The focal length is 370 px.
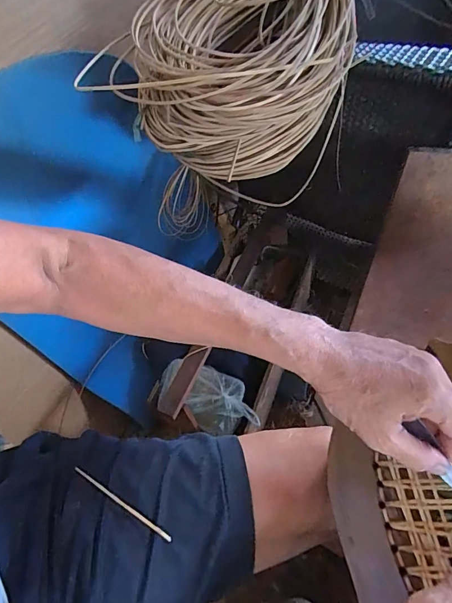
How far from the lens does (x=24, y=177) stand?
0.590 m

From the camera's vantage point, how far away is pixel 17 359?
0.674 metres

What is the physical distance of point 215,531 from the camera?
0.399 meters

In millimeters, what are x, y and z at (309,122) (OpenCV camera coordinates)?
(117, -256, 513)

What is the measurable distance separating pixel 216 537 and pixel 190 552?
0.092 feet

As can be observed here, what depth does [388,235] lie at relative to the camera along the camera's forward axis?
0.749 metres

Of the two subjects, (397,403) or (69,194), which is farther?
(69,194)

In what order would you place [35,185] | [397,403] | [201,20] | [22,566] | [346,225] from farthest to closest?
[346,225], [35,185], [201,20], [22,566], [397,403]

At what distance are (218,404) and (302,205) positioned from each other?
517 millimetres

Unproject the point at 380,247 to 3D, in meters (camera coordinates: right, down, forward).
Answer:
(0.312, -0.116, 0.779)

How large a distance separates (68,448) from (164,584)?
0.172 metres

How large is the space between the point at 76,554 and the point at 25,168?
0.548 m

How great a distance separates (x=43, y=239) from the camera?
28.0 cm

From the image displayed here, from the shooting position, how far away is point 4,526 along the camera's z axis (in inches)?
14.25

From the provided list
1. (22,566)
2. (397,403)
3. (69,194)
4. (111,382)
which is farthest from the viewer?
(111,382)

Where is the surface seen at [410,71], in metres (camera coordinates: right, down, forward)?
(0.286, -0.359, 0.562)

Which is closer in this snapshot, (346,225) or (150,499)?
(150,499)

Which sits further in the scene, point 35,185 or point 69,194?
point 69,194

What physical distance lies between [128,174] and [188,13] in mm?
334

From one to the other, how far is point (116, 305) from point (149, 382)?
0.545 m

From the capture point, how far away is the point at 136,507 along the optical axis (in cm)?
38.8

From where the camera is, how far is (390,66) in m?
0.557

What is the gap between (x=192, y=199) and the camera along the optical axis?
0.727m
